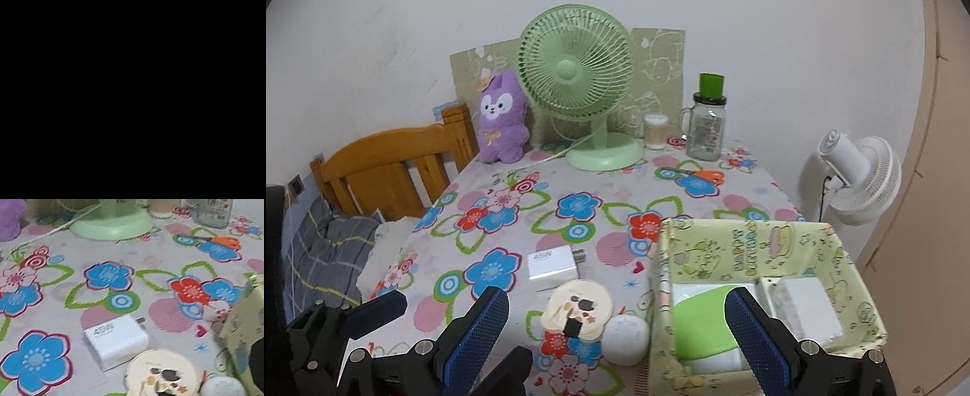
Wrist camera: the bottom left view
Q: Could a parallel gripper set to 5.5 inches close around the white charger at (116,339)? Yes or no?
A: yes
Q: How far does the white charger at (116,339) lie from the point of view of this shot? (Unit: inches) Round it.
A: 11 inches
